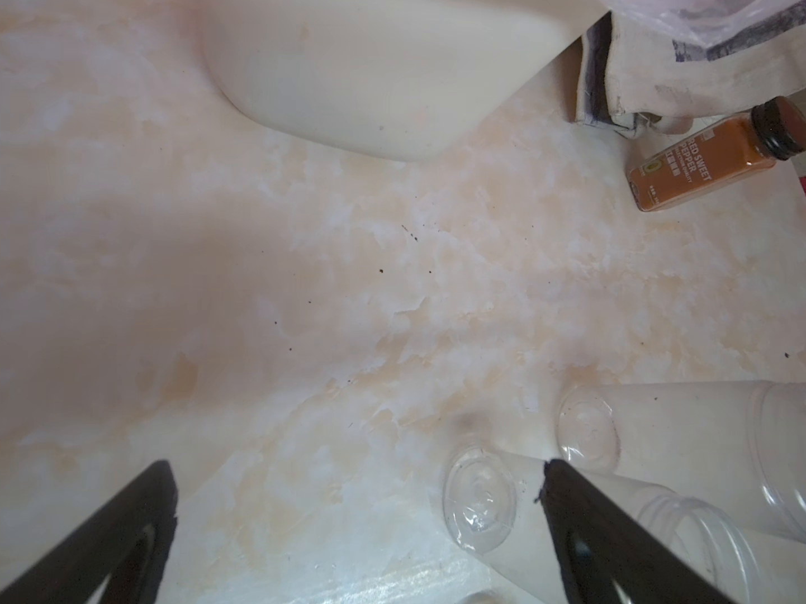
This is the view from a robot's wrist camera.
Gripper needs to face the jars at <482, 491>. What's the shift across and up/down in cm? Leave out the unit. Count left and down as positive.

[-7.3, 12.8]

Along the line the hand is pointing, how far ahead of the fingertips does the jars at <482, 491> lie in cm? Leave out the unit.

8.0

